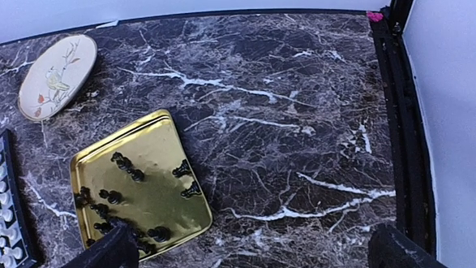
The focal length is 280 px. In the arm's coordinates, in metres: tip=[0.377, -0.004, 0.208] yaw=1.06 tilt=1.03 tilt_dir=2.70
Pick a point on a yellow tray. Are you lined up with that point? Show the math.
Yellow tray: at (154, 143)
Going straight down, the gripper lands at: (276, 258)
Gap right in the picture ≈ -0.157 m
Gap up in the picture ≈ 0.141 m
Picture right, in the arm's axes = (cos(yaw), sin(yaw)) = (cos(1.06), sin(1.06)) = (0.489, 0.872)
Picture up, in the arm's axes = (-sin(yaw), cos(yaw)) = (-0.872, 0.489)
Move = gap right × picture right + gap up × picture up = -0.157 × (0.489, 0.872) + 0.141 × (-0.872, 0.489) = (-0.200, -0.068) m
Goal = tip + move = (0.377, -0.004) + (-0.200, -0.068) = (0.177, -0.072) m
Length of the move = √((-0.200)² + (-0.068)²) = 0.211 m
Lined up (within 0.02 m)? 0.211 ≥ 0.02, so no
